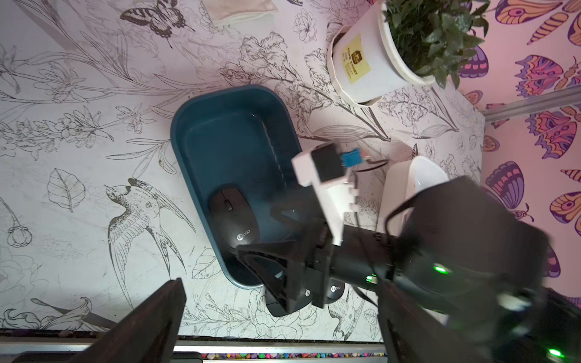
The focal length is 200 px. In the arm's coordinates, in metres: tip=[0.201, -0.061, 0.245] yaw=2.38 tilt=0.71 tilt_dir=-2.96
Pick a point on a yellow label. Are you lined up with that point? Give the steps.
Yellow label: pixel (356, 66)
Going straight down, the gripper lands at: (212, 230)
Gap right in the picture ≈ 0.234 m
Gap up in the picture ≈ 0.263 m
Picture right, in the arm's axes = (cos(yaw), sin(yaw)) = (cos(2.38), sin(2.38)) = (-0.724, 0.690)
Picture up, in the arm's axes = (-sin(yaw), cos(yaw)) = (-0.690, -0.724)
Move = gap right · picture right + gap up · picture up = 0.234 · (-0.724, 0.690) + 0.263 · (-0.690, -0.724) = (-0.351, -0.029) m
New position = tip + move = (0.201, -0.061) + (-0.351, -0.029) = (-0.150, -0.090) m
Distance to move = √((-0.351)² + (-0.029)²) = 0.352 m
Lined up (within 0.02 m)? 0.352 ≥ 0.02, so no
